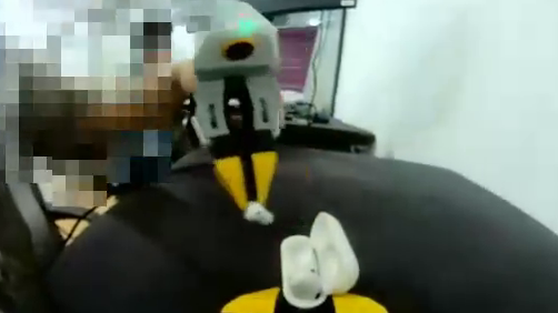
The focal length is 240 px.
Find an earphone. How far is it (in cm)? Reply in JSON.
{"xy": [257, 212], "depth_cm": 19.2}
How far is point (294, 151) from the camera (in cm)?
54.6
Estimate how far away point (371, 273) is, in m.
0.17
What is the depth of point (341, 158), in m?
0.55
